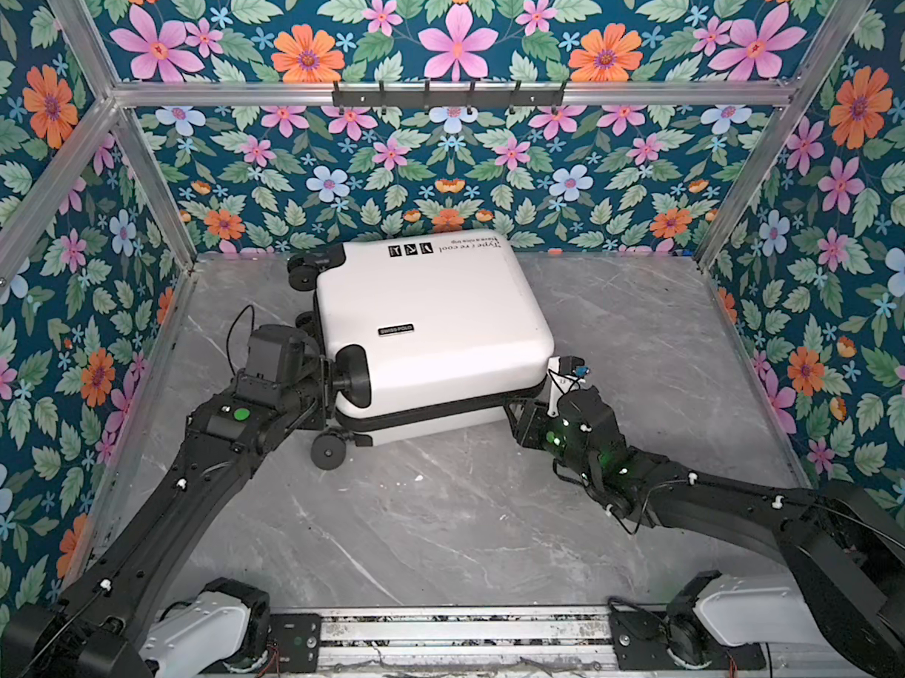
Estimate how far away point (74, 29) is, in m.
0.84
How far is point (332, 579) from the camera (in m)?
0.81
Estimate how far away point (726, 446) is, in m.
0.94
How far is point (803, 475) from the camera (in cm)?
95.5
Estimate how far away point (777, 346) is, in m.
1.03
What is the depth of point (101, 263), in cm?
96.0
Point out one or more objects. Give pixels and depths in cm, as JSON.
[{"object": "black hook rail", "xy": [381, 98], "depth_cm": 93.3}, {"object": "aluminium base rail", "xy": [403, 642], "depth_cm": 76.1}]
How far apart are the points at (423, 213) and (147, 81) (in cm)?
56.6
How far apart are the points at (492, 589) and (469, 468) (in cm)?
18.5
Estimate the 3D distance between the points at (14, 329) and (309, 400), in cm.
44.3
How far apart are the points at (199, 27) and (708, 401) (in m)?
1.09
